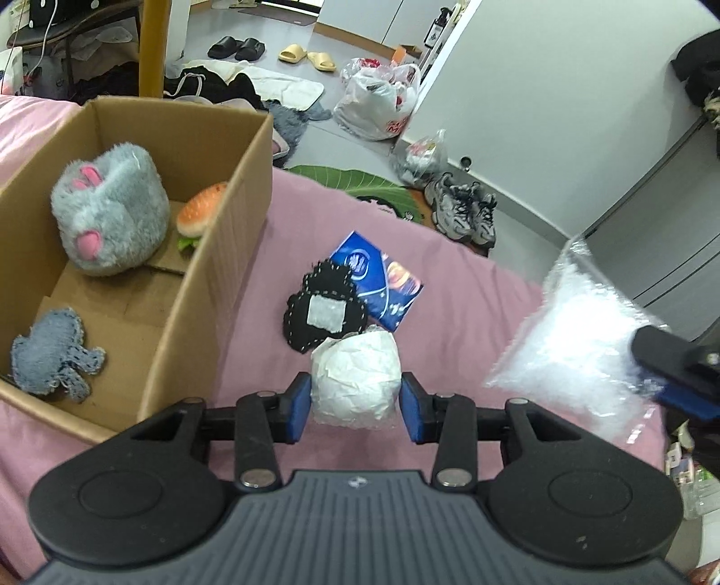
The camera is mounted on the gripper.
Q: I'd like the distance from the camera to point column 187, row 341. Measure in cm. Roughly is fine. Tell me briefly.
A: Around 11 centimetres.
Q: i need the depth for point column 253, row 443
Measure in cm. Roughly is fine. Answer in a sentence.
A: Point column 253, row 443 sits about 7 centimetres away.
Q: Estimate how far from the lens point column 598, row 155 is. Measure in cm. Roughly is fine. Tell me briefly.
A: Around 90 centimetres.
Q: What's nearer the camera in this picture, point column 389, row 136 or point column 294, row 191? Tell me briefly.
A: Going with point column 294, row 191.
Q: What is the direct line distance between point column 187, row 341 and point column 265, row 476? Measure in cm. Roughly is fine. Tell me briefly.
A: 7 centimetres
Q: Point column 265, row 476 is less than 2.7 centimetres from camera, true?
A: no
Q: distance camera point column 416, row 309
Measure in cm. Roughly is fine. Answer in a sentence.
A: It's 26 centimetres away.
